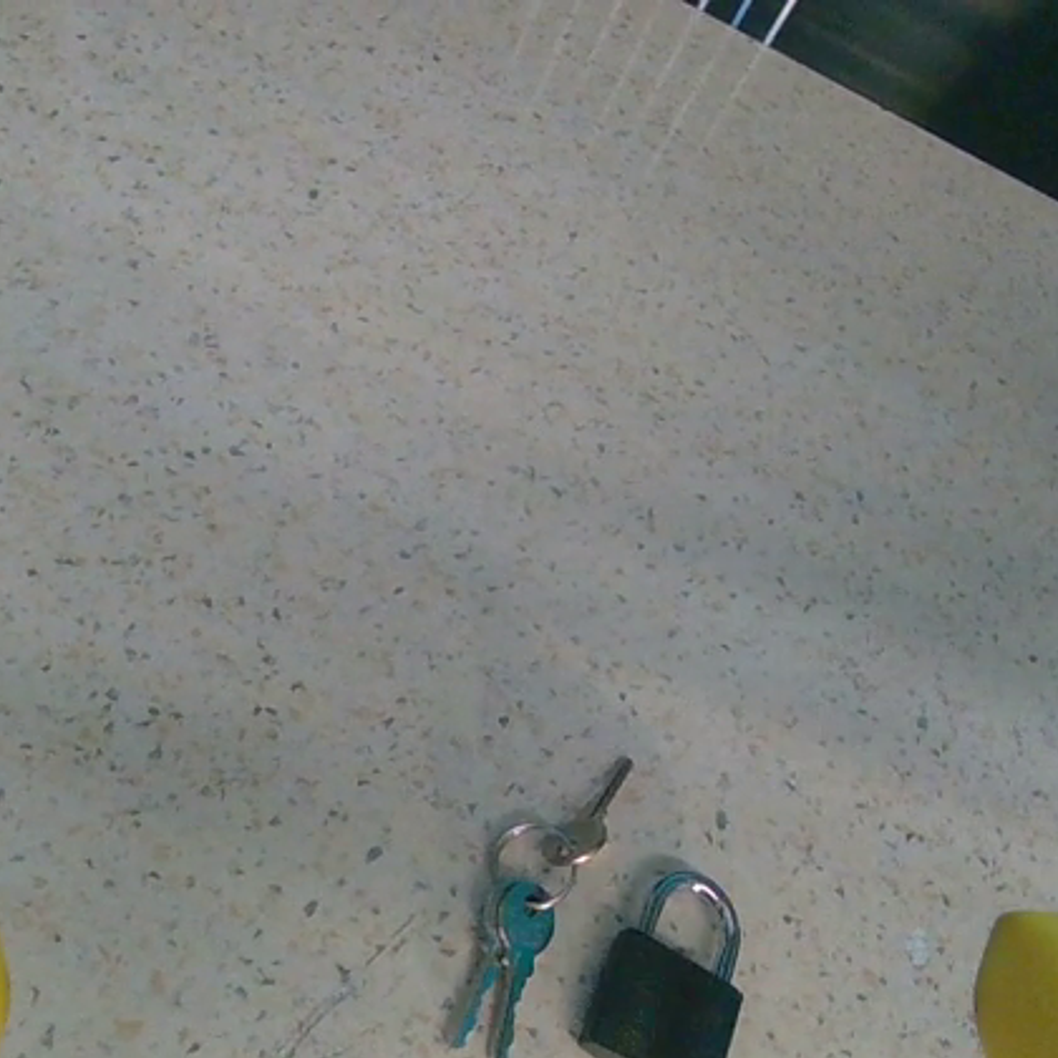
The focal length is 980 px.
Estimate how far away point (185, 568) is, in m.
0.244
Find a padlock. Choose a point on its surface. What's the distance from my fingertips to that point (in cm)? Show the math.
Where the fingertips would meet: pixel (486, 963), depth ≈ 9.3 cm
Padlock: pixel (661, 991), depth ≈ 22.0 cm
Forward = object depth − fingertip depth = 22.0 − 9.3 = 12.7 cm
Right of the fingertips ≈ 4.1 cm
Down from the fingertips ≈ 5.3 cm
Straight-line distance = √(forward² + right² + down²) = √(12.7² + 4.1² + 5.3²) = 14.4 cm
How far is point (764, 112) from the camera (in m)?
0.448
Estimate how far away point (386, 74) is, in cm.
36.6
